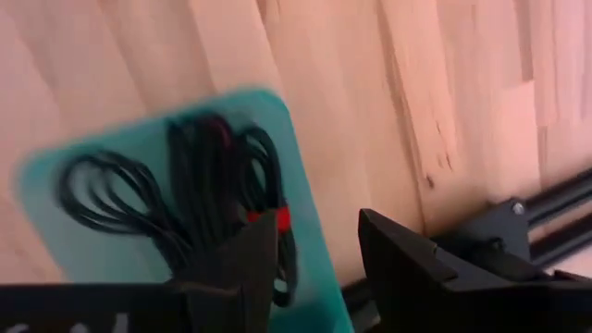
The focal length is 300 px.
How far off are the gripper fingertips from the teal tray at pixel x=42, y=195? about 179 mm
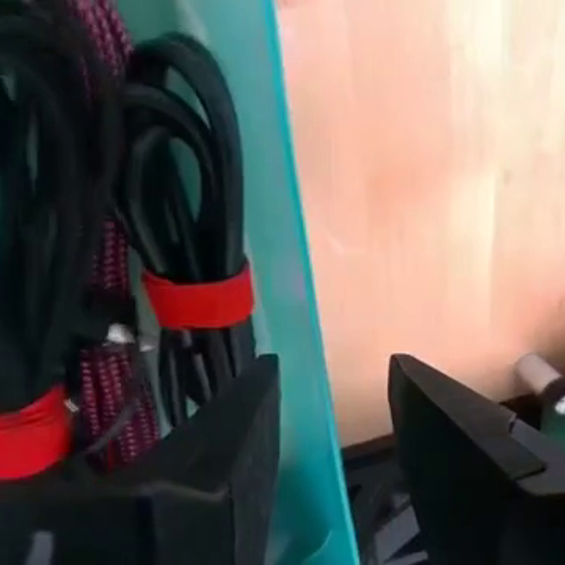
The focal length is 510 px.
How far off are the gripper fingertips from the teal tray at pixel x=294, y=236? about 55 mm
